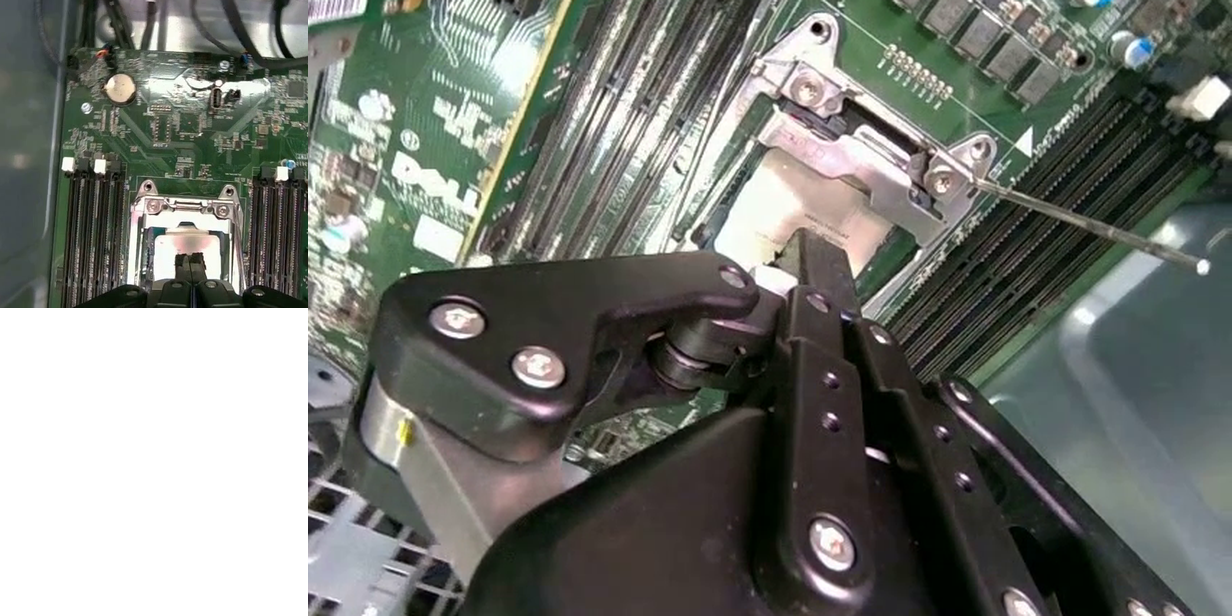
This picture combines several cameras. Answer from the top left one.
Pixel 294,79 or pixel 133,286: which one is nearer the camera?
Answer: pixel 133,286
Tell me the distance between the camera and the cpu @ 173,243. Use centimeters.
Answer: roughly 17.4 centimetres
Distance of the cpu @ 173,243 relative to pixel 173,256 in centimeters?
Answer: roughly 0.8 centimetres
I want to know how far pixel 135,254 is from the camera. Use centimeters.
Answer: roughly 18.3 centimetres
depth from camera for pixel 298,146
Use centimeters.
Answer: roughly 18.1 centimetres
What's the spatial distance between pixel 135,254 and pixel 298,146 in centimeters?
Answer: roughly 13.5 centimetres
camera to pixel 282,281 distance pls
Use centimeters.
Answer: roughly 17.4 centimetres
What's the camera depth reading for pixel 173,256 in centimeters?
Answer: roughly 17.1 centimetres
